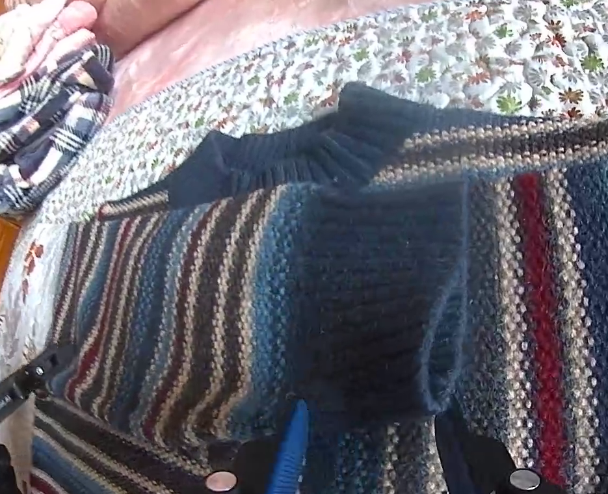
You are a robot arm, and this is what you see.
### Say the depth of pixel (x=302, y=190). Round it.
19 cm.

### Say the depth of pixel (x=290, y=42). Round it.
32 cm.

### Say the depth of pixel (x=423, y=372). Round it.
13 cm.

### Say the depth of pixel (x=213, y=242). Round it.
21 cm.

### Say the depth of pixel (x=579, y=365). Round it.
10 cm.

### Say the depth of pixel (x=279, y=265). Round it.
18 cm.

